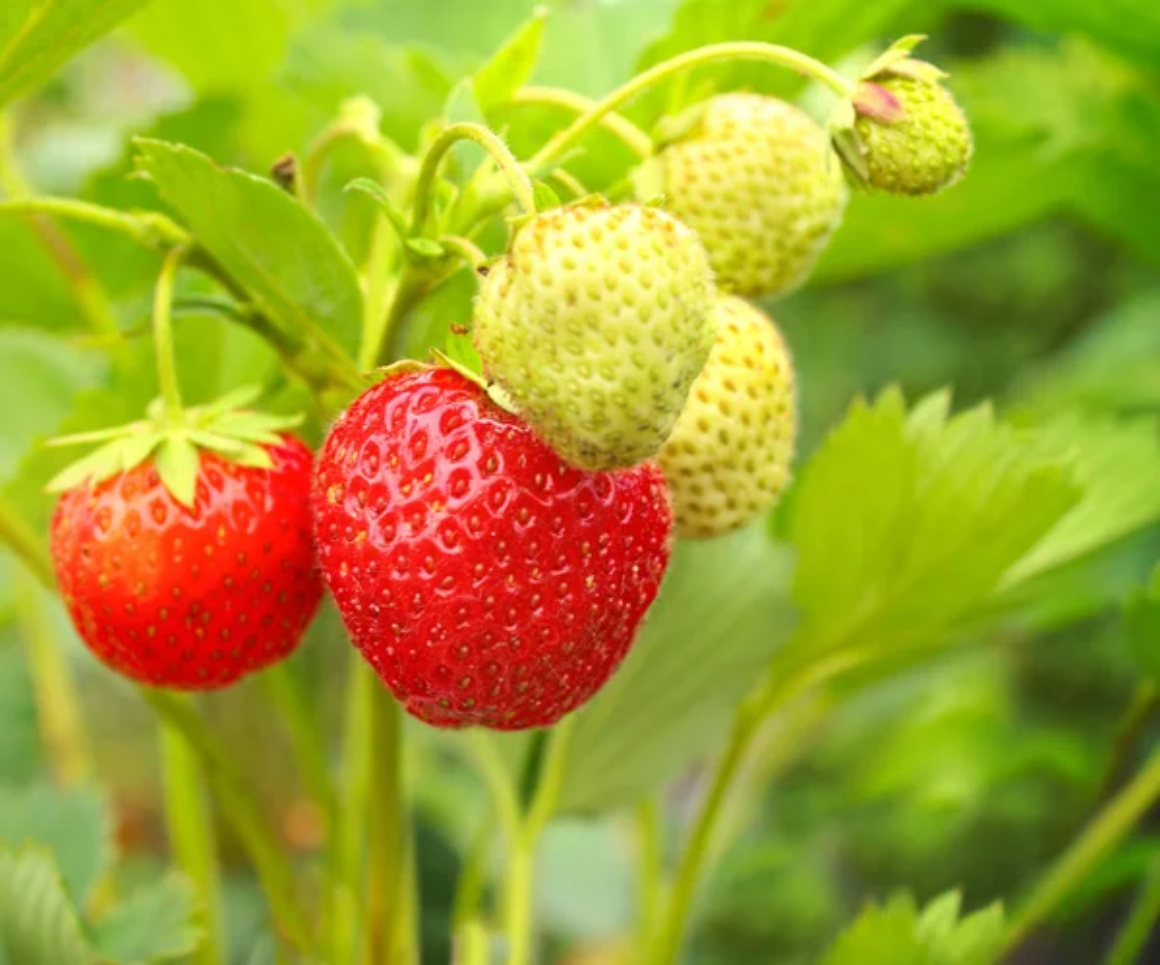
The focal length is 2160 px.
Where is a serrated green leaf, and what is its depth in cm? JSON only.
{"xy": [913, 523], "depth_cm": 27.4}
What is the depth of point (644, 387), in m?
0.189
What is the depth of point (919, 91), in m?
0.208
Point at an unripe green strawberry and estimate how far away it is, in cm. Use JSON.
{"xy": [598, 329], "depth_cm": 18.9}
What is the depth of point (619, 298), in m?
0.188
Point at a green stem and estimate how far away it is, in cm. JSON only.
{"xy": [677, 68], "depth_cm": 20.9}
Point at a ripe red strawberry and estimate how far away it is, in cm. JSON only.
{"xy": [480, 554], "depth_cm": 20.6}
